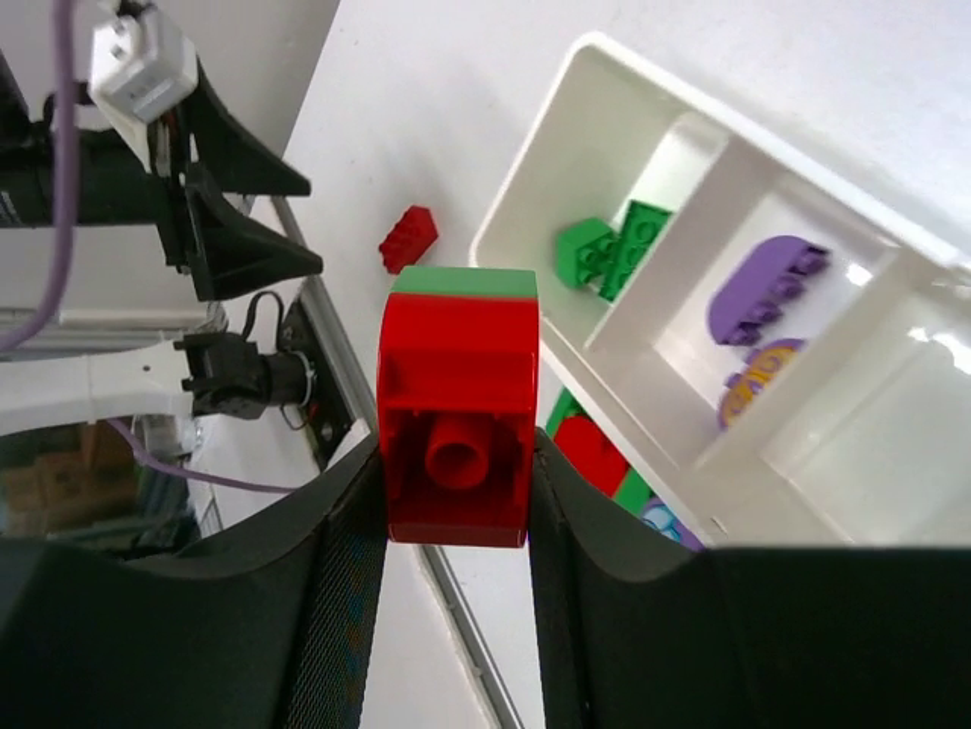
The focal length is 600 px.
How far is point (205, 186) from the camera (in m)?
0.326
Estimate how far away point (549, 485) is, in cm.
10.4
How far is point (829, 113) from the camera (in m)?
0.295
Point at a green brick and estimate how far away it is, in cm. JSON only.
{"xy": [419, 280], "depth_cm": 13.6}
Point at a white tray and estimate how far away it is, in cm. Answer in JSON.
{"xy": [851, 451], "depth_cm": 28.9}
